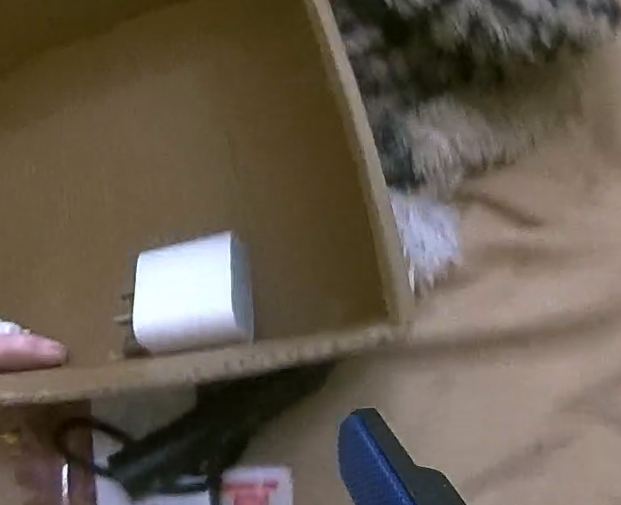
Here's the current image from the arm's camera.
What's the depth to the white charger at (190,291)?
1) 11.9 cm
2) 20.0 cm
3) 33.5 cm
2
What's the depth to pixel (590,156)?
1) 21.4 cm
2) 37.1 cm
1
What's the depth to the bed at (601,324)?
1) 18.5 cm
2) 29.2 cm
1
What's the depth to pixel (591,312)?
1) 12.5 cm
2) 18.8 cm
2
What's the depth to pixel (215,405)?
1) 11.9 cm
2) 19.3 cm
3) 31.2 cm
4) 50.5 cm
2
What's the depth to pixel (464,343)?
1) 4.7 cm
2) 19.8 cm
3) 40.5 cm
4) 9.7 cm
2
